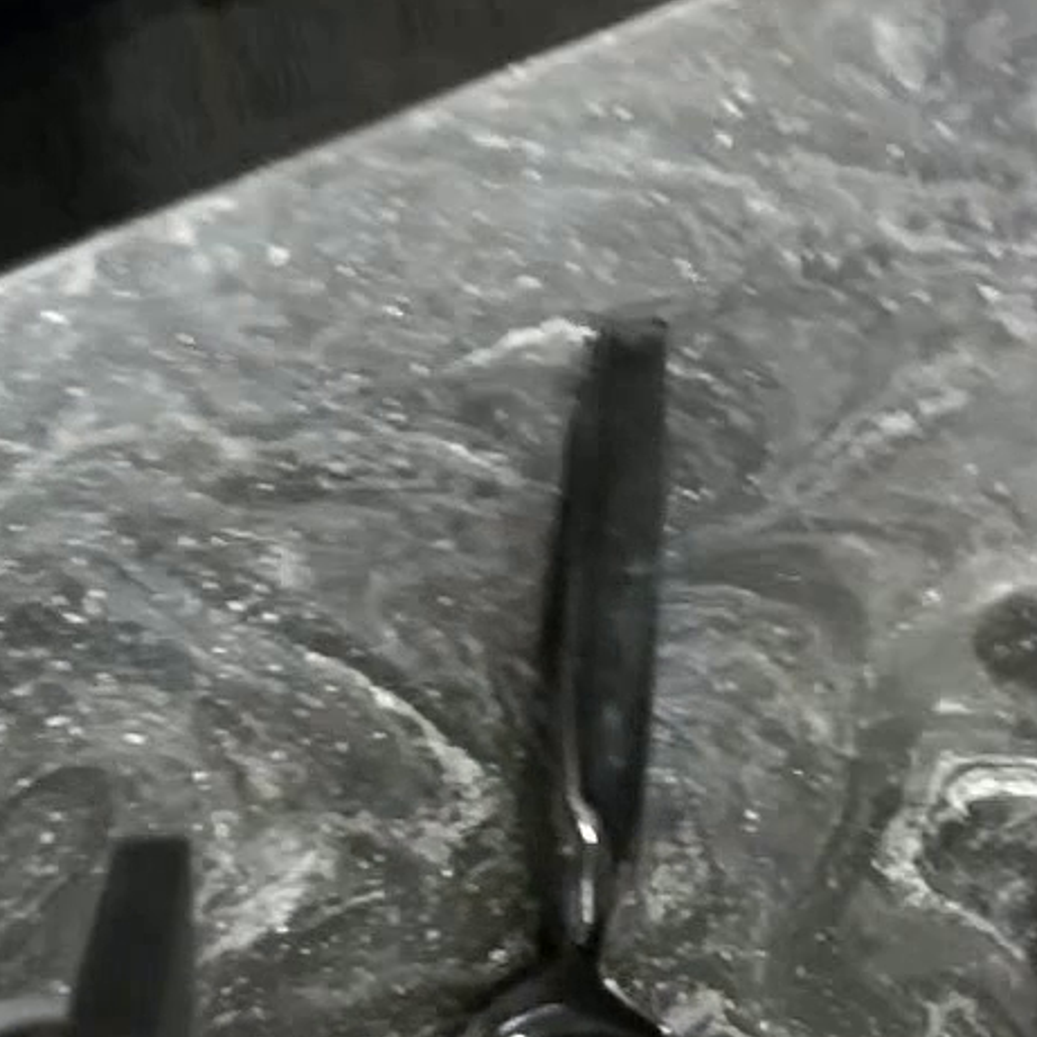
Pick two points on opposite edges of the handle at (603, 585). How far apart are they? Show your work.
True span ≈ 14.5 cm
Endpoints: (580, 950), (621, 321)
Span in the image = sqrt((621 - 580)^2 + (950 - 321)^2) = 630 px
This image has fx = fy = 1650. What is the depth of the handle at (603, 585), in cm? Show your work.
Depth = focal length * true span / span in the image = 1650 * 14.5 / 630 = 38.0 cm
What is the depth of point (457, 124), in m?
0.342
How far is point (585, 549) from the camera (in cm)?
36.5
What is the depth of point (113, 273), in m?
0.345
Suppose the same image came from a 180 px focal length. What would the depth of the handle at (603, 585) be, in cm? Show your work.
Depth = focal length * true span / span in the image = 180 * 14.5 / 630 = 4.1 cm
